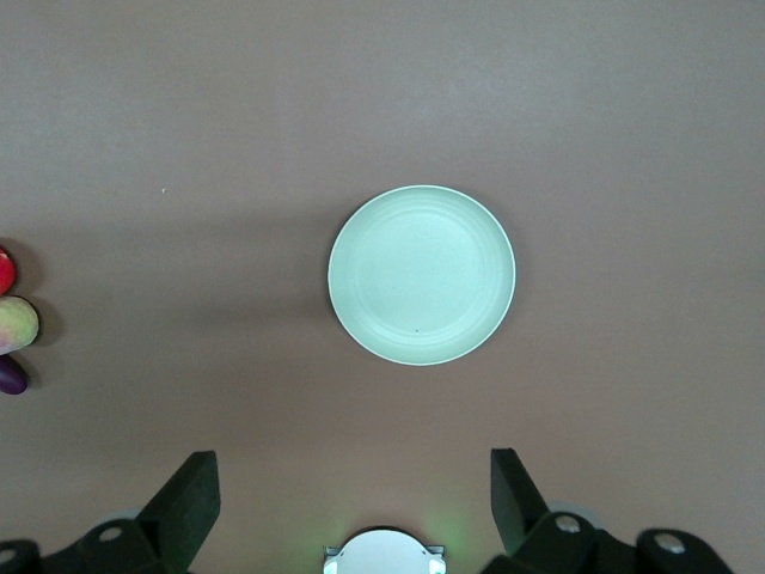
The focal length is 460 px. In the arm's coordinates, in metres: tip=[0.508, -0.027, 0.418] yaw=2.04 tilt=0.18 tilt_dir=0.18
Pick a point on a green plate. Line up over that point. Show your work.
Green plate: at (420, 274)
Spot straight below the gripper: (389, 240)
Offset right in the picture ≈ 0.037 m
Offset up in the picture ≈ -0.044 m
Picture right, in the arm's axes = (cos(yaw), sin(yaw)) = (cos(2.04), sin(2.04)) = (-0.452, 0.892)
Picture up, in the arm's axes = (-sin(yaw), cos(yaw)) = (-0.892, -0.452)
Move = offset right × picture right + offset up × picture up = 0.037 × (-0.452, 0.892) + (-0.044) × (-0.892, -0.452) = (0.023, 0.053) m
Goal = tip + move = (0.508, -0.027) + (0.023, 0.053) = (0.531, 0.026) m
Length of the move = √(0.023² + 0.053²) = 0.058 m
Lined up to begin with (within 0.02 m)? 0.058 ≥ 0.02, so no
